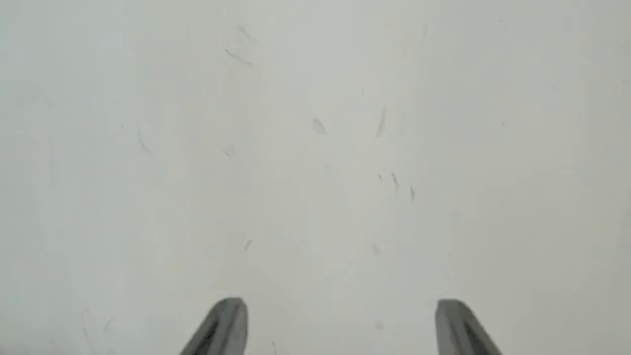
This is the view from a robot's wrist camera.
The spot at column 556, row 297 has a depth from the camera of 0.46 metres.
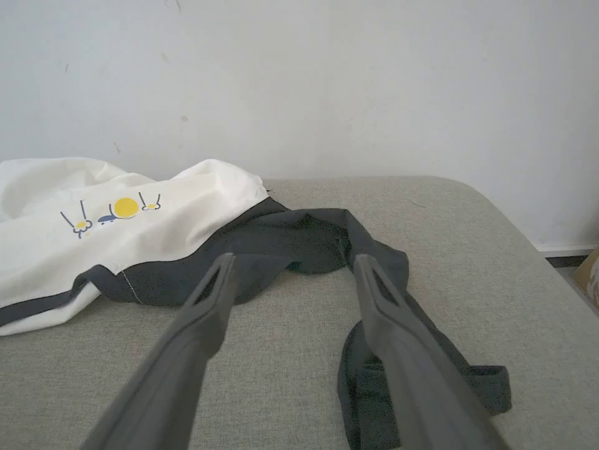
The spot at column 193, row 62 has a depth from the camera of 0.43 metres.
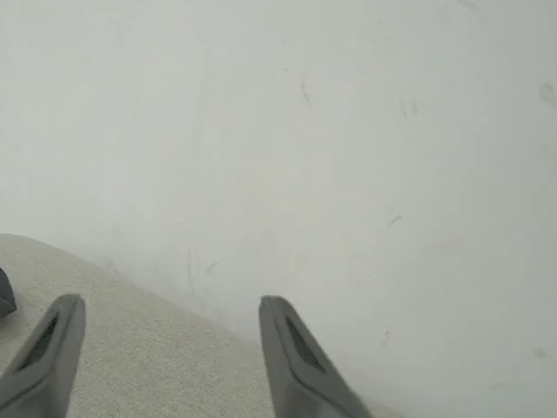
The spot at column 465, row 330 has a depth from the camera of 0.47 metres.
